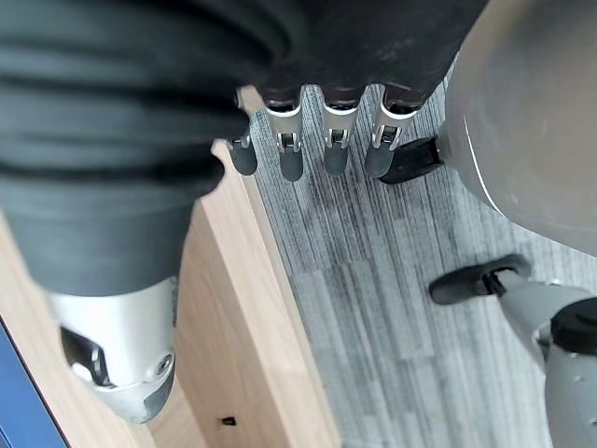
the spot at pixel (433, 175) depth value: 54.3 centimetres
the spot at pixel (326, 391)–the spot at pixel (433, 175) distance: 53.2 centimetres
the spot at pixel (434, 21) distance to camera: 6.1 centimetres
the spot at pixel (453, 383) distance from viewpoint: 62.3 centimetres
